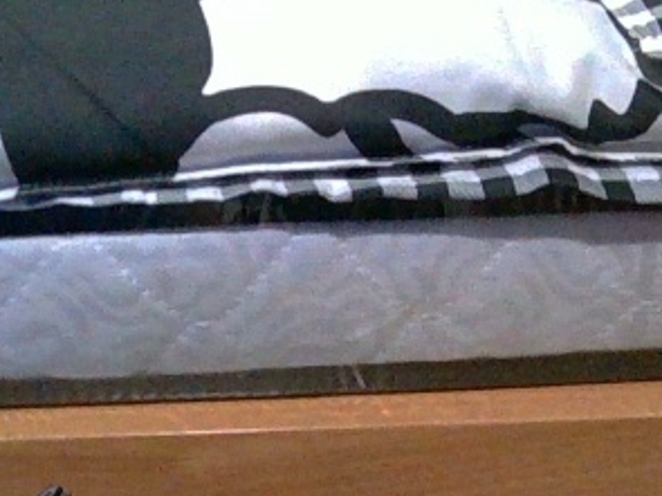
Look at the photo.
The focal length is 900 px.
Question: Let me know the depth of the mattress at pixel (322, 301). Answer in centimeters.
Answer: Maybe 29.9 centimeters.

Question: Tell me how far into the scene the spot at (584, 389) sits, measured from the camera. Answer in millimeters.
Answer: Somewhere near 312 millimeters.

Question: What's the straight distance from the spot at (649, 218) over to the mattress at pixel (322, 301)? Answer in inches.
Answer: They're about 4.4 inches apart.

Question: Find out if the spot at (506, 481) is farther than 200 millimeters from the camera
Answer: Yes

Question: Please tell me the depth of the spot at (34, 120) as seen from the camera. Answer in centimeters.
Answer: Maybe 26.9 centimeters.

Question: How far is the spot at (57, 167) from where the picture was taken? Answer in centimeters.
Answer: It's roughly 27.2 centimeters from the lens.

